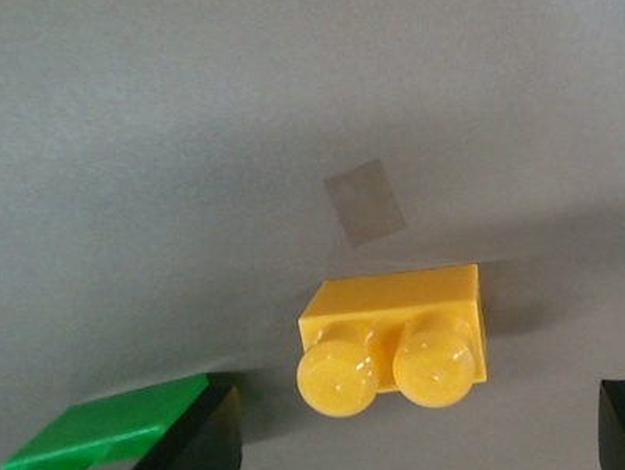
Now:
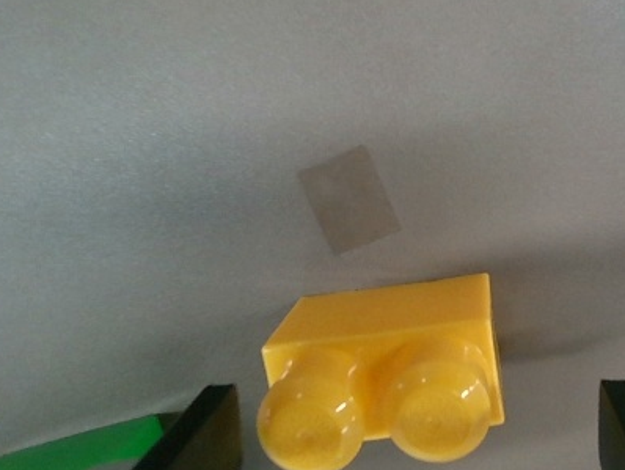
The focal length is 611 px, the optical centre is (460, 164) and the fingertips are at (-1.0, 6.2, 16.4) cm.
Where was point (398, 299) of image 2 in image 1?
[404, 284]
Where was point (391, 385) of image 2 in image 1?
[399, 349]
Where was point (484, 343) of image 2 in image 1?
[471, 319]
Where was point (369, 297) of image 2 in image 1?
[381, 282]
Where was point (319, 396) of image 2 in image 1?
[344, 356]
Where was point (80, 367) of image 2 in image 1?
[145, 333]
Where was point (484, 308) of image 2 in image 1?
[472, 292]
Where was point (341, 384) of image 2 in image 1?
[361, 347]
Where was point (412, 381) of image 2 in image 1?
[415, 347]
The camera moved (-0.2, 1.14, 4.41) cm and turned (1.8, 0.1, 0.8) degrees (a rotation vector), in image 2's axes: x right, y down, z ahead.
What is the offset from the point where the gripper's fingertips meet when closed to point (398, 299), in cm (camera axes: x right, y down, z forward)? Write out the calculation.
Match in image 1: (404, 284)
Lens distortion: small
Corrected for the turn = (404, 284) rotated by (-1.8, -0.1, -0.8) degrees = (404, 305)
Disparity in x = 404 − 398 = 6 px, too small to triangulate
Depth ≈ 18.5 cm
Right of the camera = (x − centre x) × depth ÷ focal length = (398 − 460) × 18.5 ÷ 611 = -1.9 cm
Down from the camera = (y − centre y) × depth ÷ focal length = (299 − 164) × 18.5 ÷ 611 = 4.1 cm
From the fingertips = (right, down, depth) − fingertips = (-1.9, 4.1, 18.5) − (-1.0, 6.2, 16.4) = (-0.9, -2.1, 2.1) cm
Between the fingers? no
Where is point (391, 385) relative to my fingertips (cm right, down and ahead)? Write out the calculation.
Match in image 1: (399, 349)
Lens distortion: small, but the point shifts too little to triangulate reliably
Depth ≈ 15.1 cm
Right of the camera = (x − centre x) × depth ÷ focal length = (391 − 460) × 15.1 ÷ 611 = -1.7 cm
Down from the camera = (y − centre y) × depth ÷ focal length = (385 − 164) × 15.1 ÷ 611 = 5.5 cm
From the fingertips = (right, down, depth) − fingertips = (-1.7, 5.5, 15.1) − (-1.0, 6.2, 16.4) = (-0.7, -0.7, -1.3) cm
Between the fingers? yes
